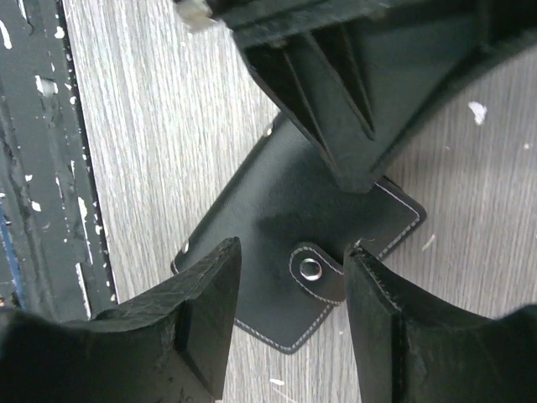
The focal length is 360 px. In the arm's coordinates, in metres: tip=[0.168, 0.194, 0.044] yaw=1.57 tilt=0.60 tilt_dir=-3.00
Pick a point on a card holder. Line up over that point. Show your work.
Card holder: pixel (282, 201)
Going straight down, the gripper lands at: (294, 234)
Offset right in the picture ≈ -0.005 m
Offset up in the picture ≈ 0.015 m
Picture right, in the arm's axes = (cos(yaw), sin(yaw)) = (cos(1.57), sin(1.57)) = (0.001, 1.000)
Picture up, in the arm's axes = (-sin(yaw), cos(yaw)) = (-1.000, 0.001)
Move = offset right × picture right + offset up × picture up = -0.005 × (0.001, 1.000) + 0.015 × (-1.000, 0.001) = (-0.015, -0.005) m
Target = tip + move = (0.168, 0.194) + (-0.015, -0.005) = (0.153, 0.189) m
Length of the move = √((-0.015)² + (-0.005)²) = 0.016 m
Lined up already (within 0.02 m)? 0.016 < 0.02, so yes
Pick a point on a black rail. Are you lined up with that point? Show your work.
Black rail: pixel (22, 168)
Going straight down, the gripper lands at: (294, 234)
Offset right in the picture ≈ -0.153 m
Offset up in the picture ≈ 0.024 m
Picture right, in the arm's axes = (cos(yaw), sin(yaw)) = (cos(1.57), sin(1.57)) = (0.001, 1.000)
Picture up, in the arm's axes = (-sin(yaw), cos(yaw)) = (-1.000, 0.001)
Move = offset right × picture right + offset up × picture up = -0.153 × (0.001, 1.000) + 0.024 × (-1.000, 0.001) = (-0.024, -0.153) m
Target = tip + move = (0.168, 0.194) + (-0.024, -0.153) = (0.144, 0.041) m
Length of the move = √((-0.024)² + (-0.153)²) = 0.155 m
Lined up (within 0.02 m)? 0.155 ≥ 0.02, so no
